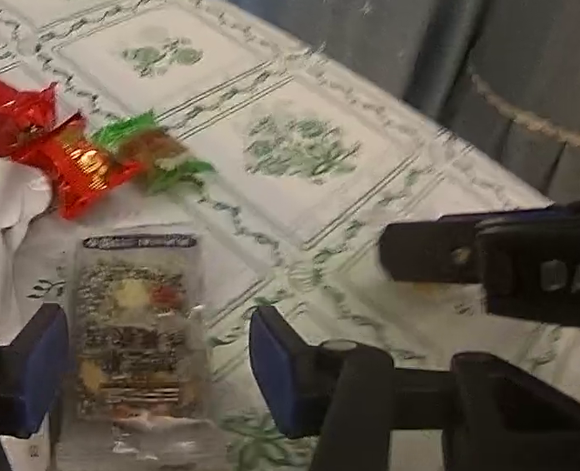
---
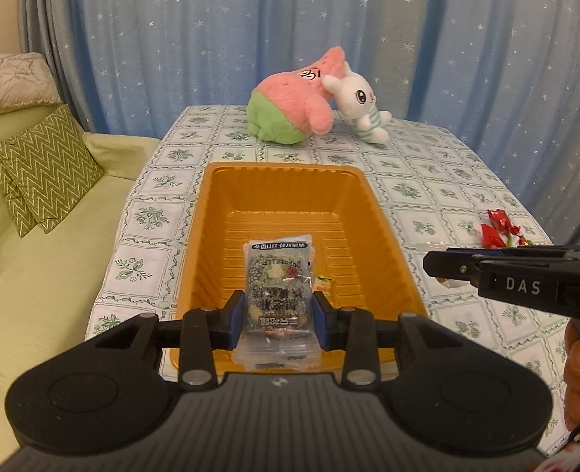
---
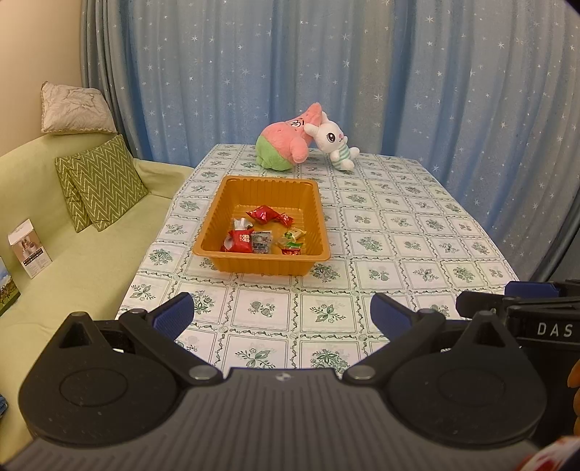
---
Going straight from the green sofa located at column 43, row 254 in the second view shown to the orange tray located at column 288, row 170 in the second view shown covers 87.3 centimeters.
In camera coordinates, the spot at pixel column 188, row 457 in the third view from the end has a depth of 14.4 centimeters.
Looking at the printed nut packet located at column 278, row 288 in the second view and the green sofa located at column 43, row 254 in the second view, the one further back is the green sofa.
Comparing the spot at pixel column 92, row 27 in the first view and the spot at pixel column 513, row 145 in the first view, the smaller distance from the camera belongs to the spot at pixel column 92, row 27 in the first view.
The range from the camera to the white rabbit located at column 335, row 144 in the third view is 76.4 centimeters.
